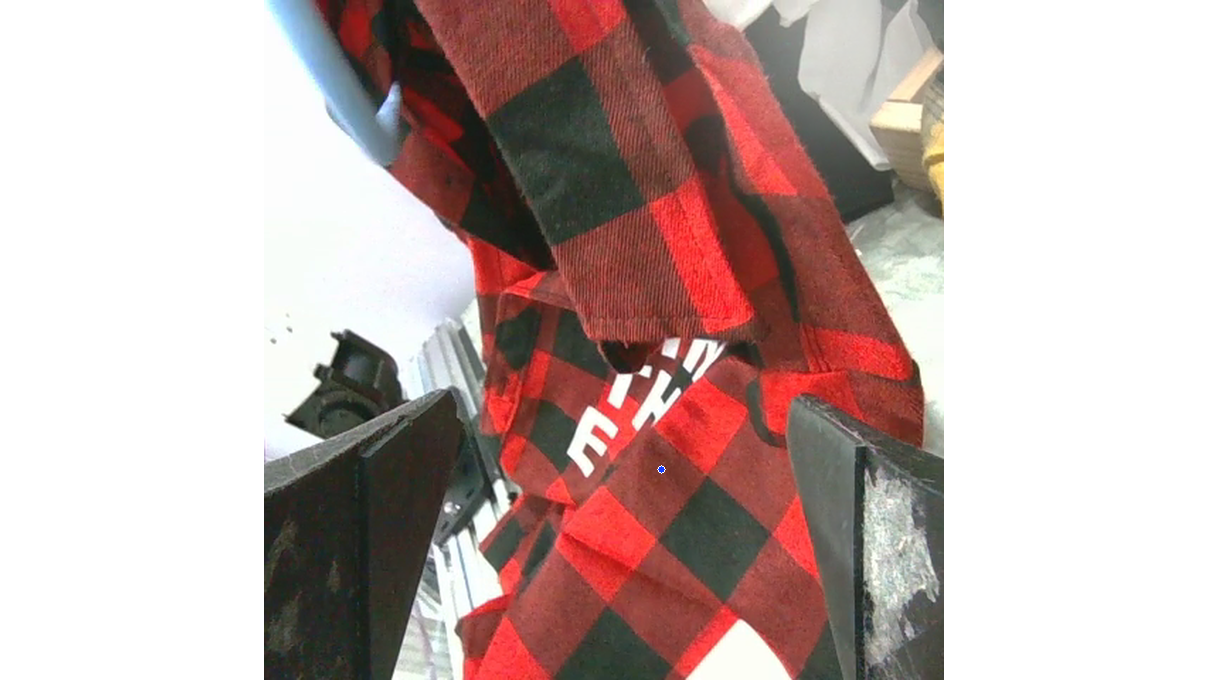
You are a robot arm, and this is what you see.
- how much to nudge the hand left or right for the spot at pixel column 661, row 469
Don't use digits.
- Right by one centimetre.
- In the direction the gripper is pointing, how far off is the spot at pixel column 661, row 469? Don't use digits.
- Three centimetres.
